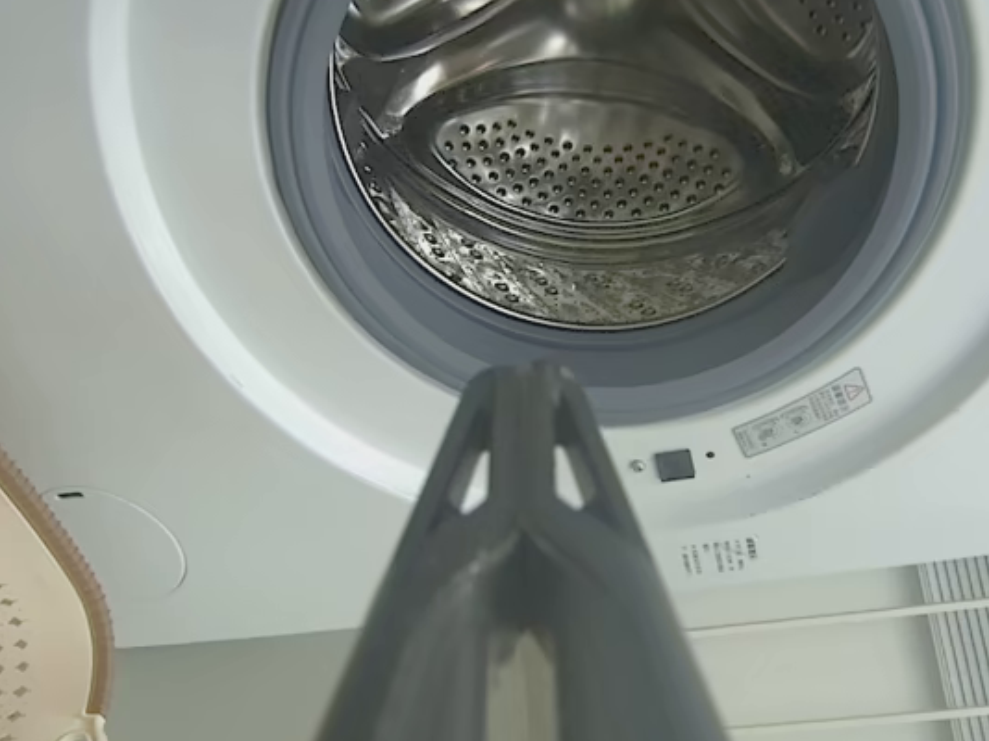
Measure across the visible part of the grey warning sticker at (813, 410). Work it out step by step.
Real size ≈ 8.2 cm
Opposite edges: (739, 448), (865, 385)
Size in the image = √((865 − 739)² + (448 − 385)²) = 141 px
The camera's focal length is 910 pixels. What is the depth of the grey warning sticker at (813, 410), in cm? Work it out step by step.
Depth = focal length × real size / size in the image = 910 × 8.2 / 141 = 52.9 cm
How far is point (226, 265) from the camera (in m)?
0.51
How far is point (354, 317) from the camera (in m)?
0.52
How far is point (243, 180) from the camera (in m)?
0.48
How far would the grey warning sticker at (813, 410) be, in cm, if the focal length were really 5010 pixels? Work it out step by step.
Depth = focal length × real size / size in the image = 5010 × 8.2 / 141 = 291.4 cm
